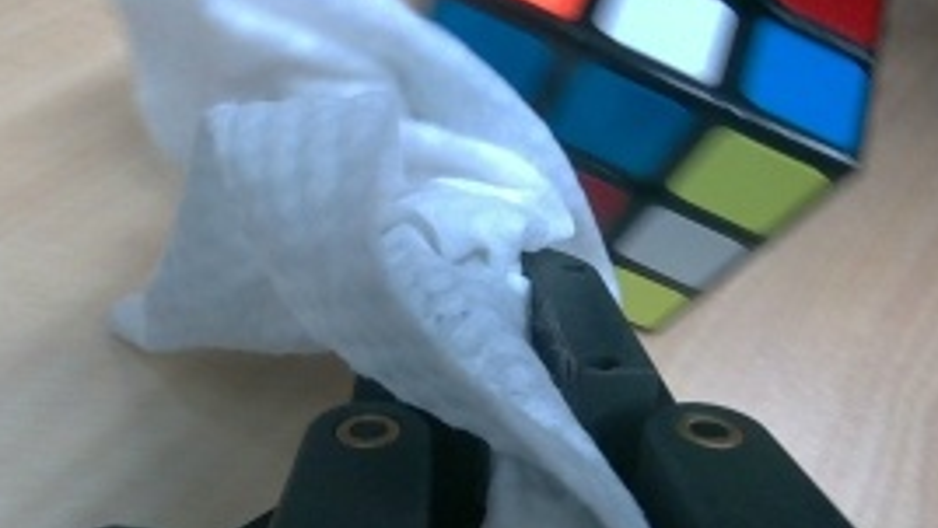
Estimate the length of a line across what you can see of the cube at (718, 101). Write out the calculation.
Physical size ≈ 4.7 cm
Edges: (487, 65), (867, 125)
Size in the image = √((867 - 487)² + (125 - 65)²) = 385 px
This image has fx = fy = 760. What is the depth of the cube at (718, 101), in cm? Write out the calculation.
Distance = focal length · physical size / size in the image = 760 · 4.7 / 385 = 9.3 cm
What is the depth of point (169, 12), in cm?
8.3
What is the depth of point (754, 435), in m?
0.070
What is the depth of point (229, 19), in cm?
8.0
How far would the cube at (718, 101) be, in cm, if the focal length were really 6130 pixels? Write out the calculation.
Distance = focal length · physical size / size in the image = 6130 · 4.7 / 385 = 74.8 cm
